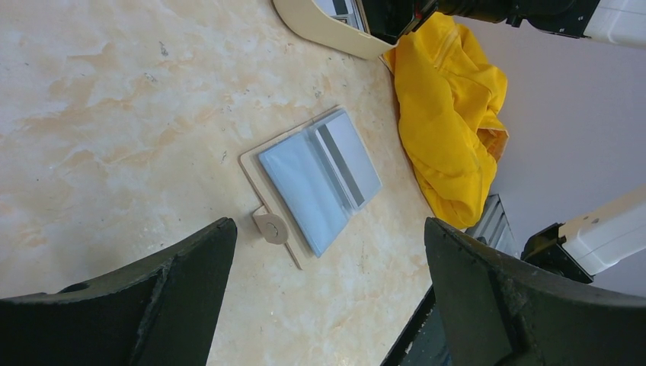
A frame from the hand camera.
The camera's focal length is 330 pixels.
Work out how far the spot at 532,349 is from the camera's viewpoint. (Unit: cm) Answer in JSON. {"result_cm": 6.9}
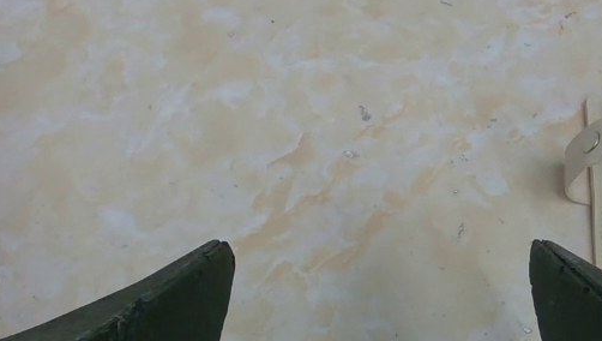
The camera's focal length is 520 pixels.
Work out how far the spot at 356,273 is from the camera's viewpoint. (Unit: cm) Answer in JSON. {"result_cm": 23.7}
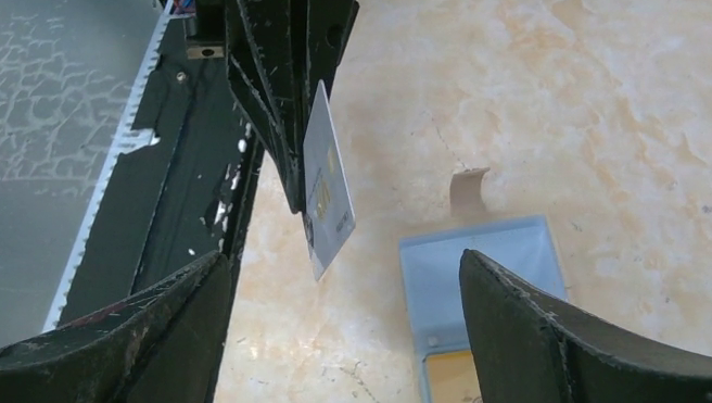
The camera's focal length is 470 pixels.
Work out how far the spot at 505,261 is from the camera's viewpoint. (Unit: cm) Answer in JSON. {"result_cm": 29.6}
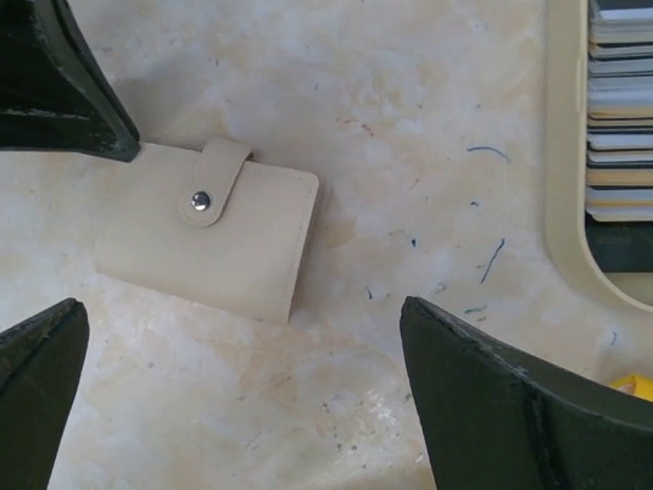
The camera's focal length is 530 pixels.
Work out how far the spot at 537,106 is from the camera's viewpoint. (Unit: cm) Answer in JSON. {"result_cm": 27.7}
